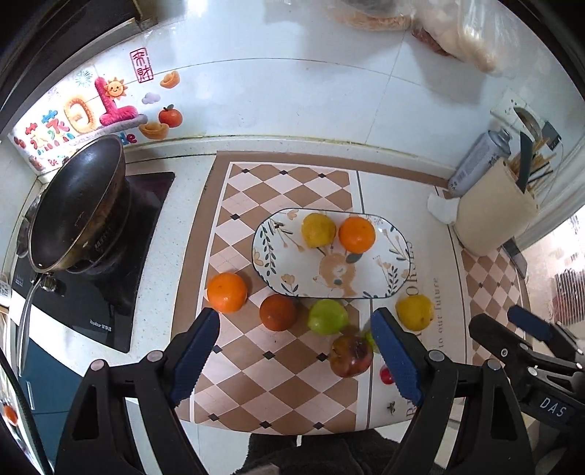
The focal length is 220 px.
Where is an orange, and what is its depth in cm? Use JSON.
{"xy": [356, 231], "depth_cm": 35.5}
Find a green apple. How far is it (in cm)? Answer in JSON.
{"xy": [328, 315], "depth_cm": 30.4}
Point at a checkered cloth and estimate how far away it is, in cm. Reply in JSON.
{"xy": [265, 381], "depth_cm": 30.1}
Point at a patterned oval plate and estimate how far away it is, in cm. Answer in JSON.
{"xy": [291, 268], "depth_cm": 37.3}
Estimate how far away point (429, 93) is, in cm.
30.5
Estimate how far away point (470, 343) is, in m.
0.33
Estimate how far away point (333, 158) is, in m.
0.49
